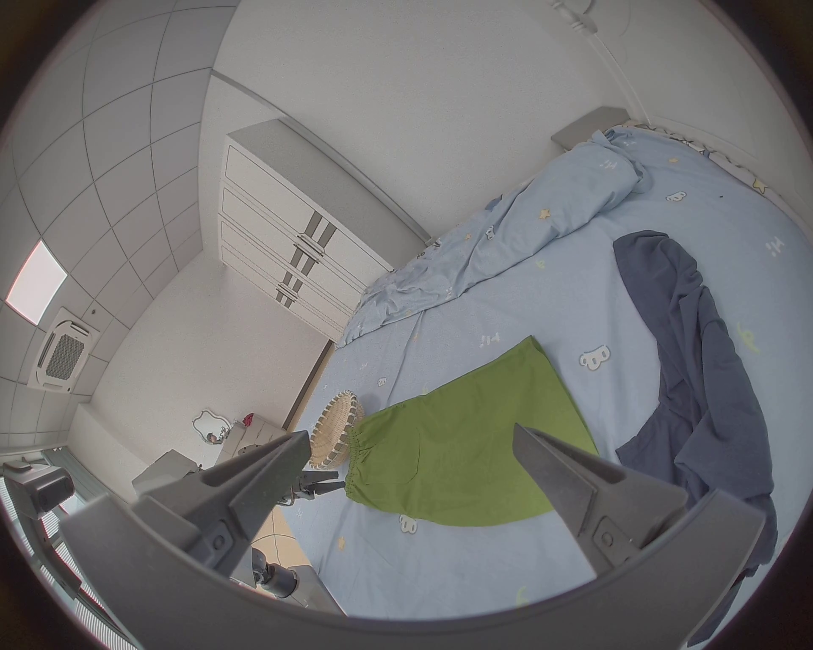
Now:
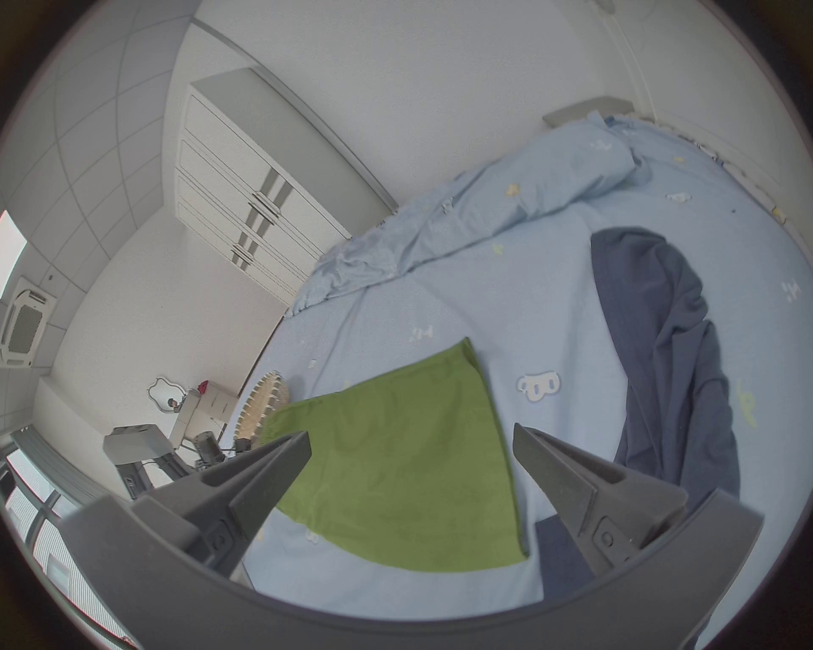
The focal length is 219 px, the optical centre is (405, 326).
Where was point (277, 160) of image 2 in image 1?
[320, 204]
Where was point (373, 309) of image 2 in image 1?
[437, 327]
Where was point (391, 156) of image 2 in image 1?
[420, 192]
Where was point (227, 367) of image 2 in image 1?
[272, 400]
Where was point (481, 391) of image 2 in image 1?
[551, 369]
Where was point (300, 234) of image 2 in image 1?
[344, 270]
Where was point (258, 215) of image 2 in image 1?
[303, 255]
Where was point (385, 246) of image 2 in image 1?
[437, 273]
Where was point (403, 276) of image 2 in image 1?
[460, 296]
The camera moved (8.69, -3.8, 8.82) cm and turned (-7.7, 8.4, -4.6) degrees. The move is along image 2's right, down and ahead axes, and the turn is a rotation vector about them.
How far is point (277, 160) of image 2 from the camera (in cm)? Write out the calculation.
Match in image 1: (320, 204)
Lens distortion: too large to triangulate
Estimated depth ≈ 93.7 cm
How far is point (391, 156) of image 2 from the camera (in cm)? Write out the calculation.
Match in image 1: (420, 192)
Lens distortion: too large to triangulate
Estimated depth ≈ 123.6 cm
